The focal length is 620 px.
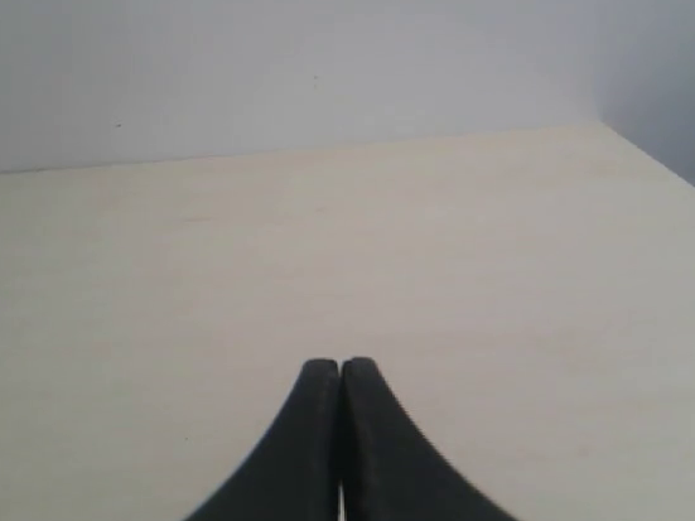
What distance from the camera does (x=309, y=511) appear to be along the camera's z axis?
0.07m

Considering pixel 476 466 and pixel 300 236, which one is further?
pixel 300 236

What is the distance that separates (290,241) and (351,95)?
0.21 meters

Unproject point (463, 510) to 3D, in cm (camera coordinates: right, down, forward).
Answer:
(1.3, 2.7, 7.1)

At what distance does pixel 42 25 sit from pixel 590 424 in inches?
21.67

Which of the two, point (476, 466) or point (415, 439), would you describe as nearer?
point (415, 439)

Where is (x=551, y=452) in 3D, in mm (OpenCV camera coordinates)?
(108, 102, 341)

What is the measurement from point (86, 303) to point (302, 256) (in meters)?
0.17

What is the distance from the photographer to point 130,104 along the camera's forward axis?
2.014 feet

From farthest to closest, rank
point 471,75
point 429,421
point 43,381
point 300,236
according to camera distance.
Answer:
1. point 471,75
2. point 300,236
3. point 43,381
4. point 429,421

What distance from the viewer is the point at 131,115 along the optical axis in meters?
0.62

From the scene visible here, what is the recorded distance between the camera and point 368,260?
19.47 inches

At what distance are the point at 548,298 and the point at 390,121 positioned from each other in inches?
11.72

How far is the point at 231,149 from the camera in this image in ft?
2.17

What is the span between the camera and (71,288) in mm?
470

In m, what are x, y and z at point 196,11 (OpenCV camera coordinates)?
(-0.141, -0.231, 0.568)

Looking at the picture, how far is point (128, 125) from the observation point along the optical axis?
0.63 m

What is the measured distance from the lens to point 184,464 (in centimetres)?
33.6

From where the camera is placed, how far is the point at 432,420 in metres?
0.36

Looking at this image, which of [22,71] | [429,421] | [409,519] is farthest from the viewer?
[22,71]

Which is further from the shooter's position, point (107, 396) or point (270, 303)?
point (270, 303)

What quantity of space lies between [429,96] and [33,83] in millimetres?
395

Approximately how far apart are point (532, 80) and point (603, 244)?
0.24m
